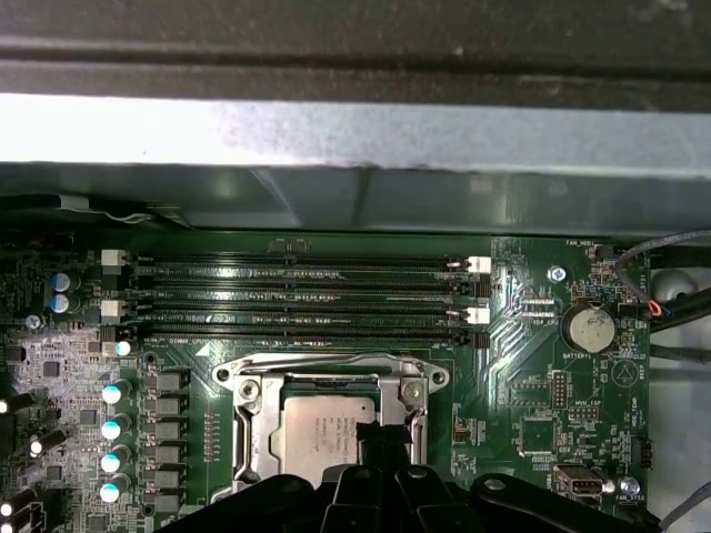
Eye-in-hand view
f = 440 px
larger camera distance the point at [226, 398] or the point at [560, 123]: point at [226, 398]
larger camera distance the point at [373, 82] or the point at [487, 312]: point at [487, 312]
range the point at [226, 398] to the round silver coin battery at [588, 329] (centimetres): 16.0
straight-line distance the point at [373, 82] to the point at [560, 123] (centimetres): 2.0
